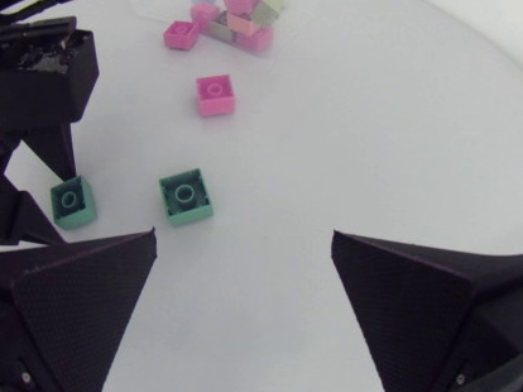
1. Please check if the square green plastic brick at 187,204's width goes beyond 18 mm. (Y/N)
Y
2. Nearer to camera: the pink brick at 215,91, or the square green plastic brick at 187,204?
the square green plastic brick
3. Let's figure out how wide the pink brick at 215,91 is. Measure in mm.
about 31 mm
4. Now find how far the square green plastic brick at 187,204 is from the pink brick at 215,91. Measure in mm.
about 111 mm
